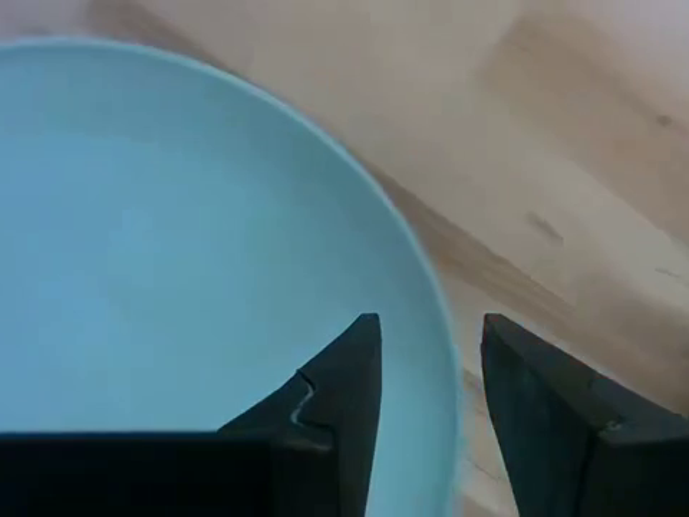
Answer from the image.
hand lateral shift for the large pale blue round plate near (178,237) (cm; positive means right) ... -9
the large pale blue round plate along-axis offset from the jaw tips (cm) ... 7
